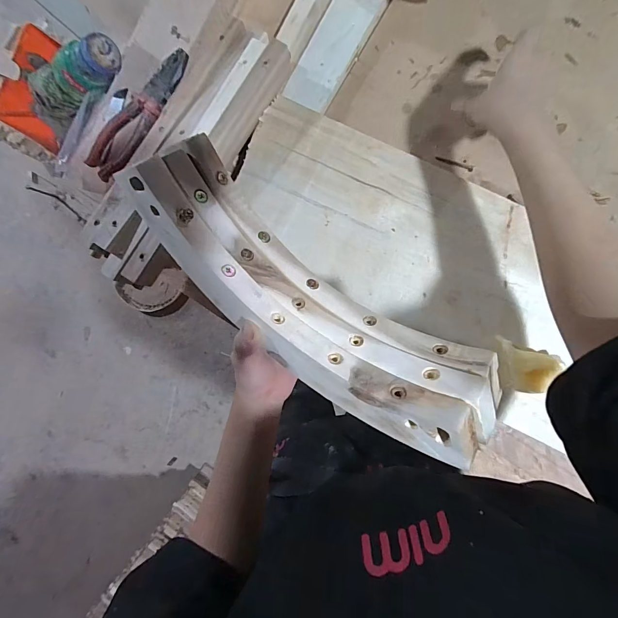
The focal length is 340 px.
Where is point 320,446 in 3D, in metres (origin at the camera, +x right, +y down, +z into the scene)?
(0.016, 0.181, 0.451)

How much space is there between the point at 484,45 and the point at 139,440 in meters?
1.618

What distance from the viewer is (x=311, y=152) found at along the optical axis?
16.67 inches

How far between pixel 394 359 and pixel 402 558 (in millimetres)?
123

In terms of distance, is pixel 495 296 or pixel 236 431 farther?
pixel 495 296

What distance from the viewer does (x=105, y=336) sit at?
146.1 centimetres

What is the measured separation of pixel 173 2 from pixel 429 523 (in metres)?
0.596

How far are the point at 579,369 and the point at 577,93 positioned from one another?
1.187ft

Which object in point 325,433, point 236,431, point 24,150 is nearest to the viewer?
point 236,431

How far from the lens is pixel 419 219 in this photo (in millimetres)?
408

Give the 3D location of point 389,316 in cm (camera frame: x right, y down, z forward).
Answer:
(9.5, 0.8, 39.9)

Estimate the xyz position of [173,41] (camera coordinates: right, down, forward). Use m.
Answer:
(-0.168, -0.332, 0.424)

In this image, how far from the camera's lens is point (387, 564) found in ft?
0.702

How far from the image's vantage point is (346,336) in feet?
0.793

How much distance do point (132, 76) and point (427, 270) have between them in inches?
17.48

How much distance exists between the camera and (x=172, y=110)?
407 millimetres

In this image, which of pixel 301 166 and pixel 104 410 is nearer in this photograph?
pixel 301 166

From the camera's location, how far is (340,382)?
0.225 metres

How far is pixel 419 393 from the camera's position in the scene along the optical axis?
205 mm

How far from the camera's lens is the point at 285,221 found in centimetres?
41.1

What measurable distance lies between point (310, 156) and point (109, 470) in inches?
62.52

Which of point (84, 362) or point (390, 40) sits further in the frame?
point (84, 362)

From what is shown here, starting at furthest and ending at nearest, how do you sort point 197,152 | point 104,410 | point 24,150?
point 104,410 > point 24,150 > point 197,152
